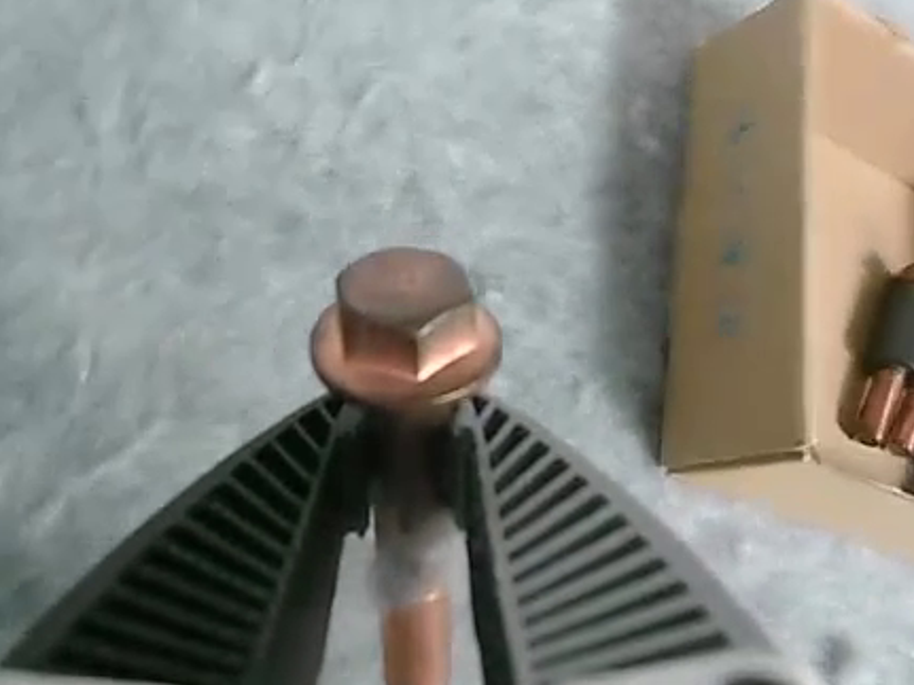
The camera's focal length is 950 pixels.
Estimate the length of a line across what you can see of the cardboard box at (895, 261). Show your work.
Physical span ≈ 16.5 cm
Opposite edges: (876, 546), (910, 42)
Apparent span = √((910 − 876)² + (546 − 42)²) = 505 px
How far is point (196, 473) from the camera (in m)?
0.207
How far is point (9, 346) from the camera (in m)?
0.195
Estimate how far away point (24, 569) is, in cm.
18.5
